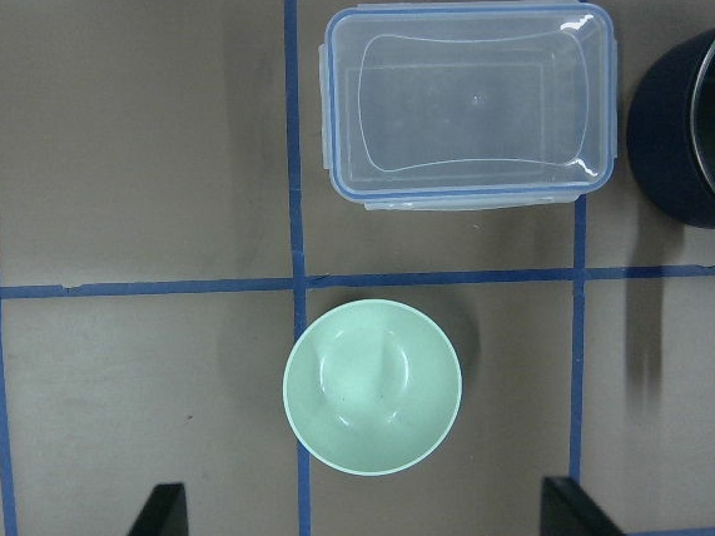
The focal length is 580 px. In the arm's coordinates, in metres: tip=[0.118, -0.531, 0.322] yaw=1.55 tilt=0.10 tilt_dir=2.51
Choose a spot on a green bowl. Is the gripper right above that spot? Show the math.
Green bowl: pixel (371, 376)
Where the gripper would land: (312, 346)
Gap right in the image ≈ 0.050 m
Gap up in the image ≈ -0.029 m
Image right, in the arm's axes = (cos(yaw), sin(yaw)) = (cos(1.55), sin(1.55)) = (0.021, 1.000)
Image up, in the arm's axes = (-sin(yaw), cos(yaw)) = (-1.000, 0.021)
Move = gap right · image right + gap up · image up = 0.050 · (0.021, 1.000) + (-0.029) · (-1.000, 0.021) = (0.030, 0.049) m
New position = tip + move = (0.118, -0.531) + (0.030, 0.049) = (0.148, -0.482) m
Distance to move = √(0.030² + 0.049²) = 0.057 m
Lined up (within 0.02 m)? 0.057 ≥ 0.02, so no
